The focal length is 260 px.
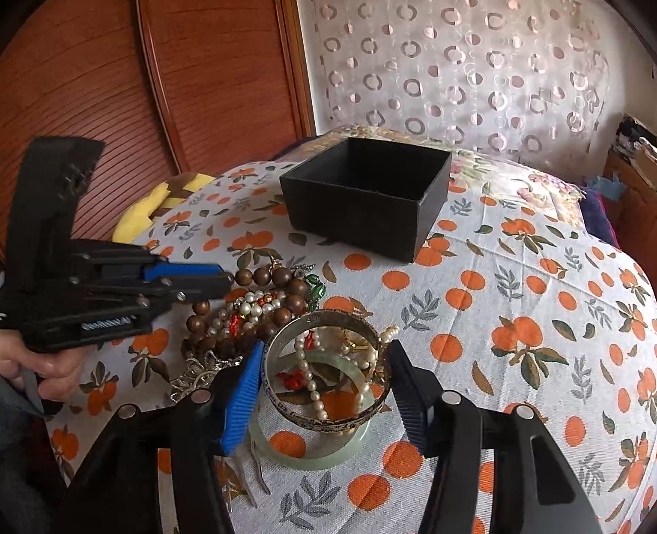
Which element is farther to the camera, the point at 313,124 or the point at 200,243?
the point at 313,124

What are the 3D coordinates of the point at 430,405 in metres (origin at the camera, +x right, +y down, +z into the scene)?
(0.033, 0.044, 0.072)

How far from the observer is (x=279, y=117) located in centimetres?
112.3

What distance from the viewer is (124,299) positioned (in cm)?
10.1

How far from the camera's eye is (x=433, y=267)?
0.200m

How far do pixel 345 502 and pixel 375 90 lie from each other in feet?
7.443

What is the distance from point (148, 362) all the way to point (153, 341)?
2.0 cm

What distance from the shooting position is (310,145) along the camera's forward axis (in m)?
1.146

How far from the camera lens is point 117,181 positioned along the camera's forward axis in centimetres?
60.7

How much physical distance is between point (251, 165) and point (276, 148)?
0.854m

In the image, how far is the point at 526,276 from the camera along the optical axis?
7.01 inches

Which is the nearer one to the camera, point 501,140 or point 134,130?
point 134,130

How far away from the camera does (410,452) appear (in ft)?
0.350

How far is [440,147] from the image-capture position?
113.8 cm

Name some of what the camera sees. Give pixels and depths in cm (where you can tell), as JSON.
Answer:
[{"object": "wide silver bangle", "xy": [327, 373]}, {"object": "brown wooden bead bracelet", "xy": [280, 275]}, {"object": "open black box", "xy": [370, 196], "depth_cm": 18.3}, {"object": "silver brooch", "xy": [203, 373], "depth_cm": 14.2}, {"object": "pale green jade bangle", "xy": [310, 456]}]

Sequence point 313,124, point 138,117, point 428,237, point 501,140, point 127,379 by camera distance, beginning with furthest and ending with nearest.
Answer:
1. point 313,124
2. point 501,140
3. point 138,117
4. point 428,237
5. point 127,379

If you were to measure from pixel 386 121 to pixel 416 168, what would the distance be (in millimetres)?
1983

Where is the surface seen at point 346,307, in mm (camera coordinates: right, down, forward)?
(12, 28, 183)
